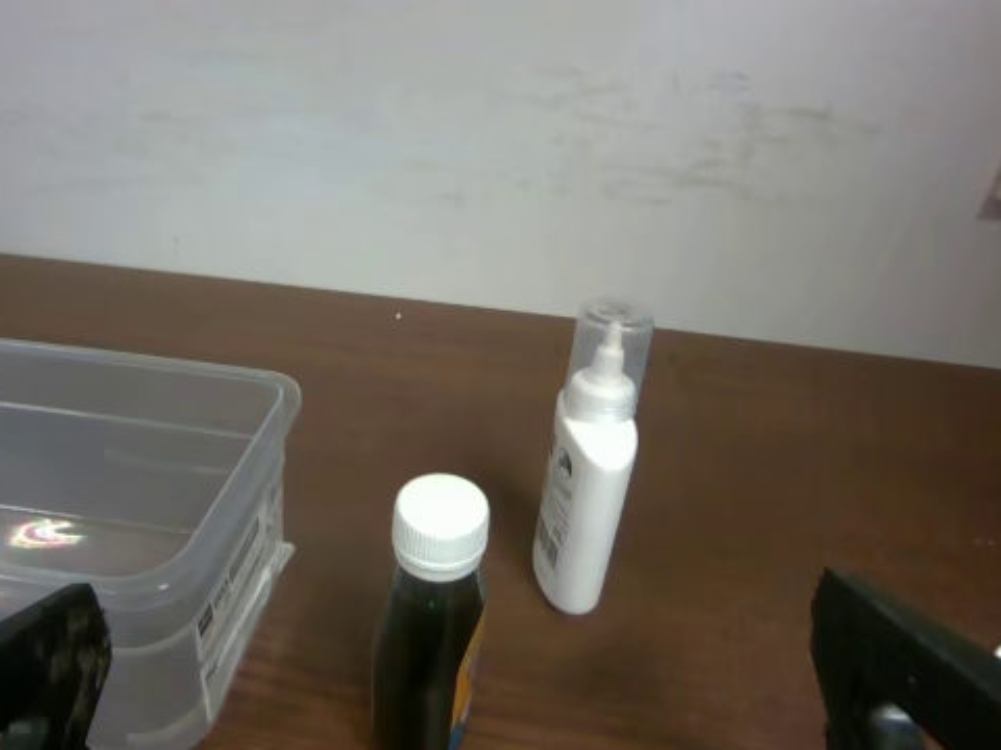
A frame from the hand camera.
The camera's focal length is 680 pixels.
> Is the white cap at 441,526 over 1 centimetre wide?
Yes
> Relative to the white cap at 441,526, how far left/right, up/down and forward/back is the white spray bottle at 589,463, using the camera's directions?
Right 6.2 centimetres, up 0.9 centimetres and forward 7.3 centimetres
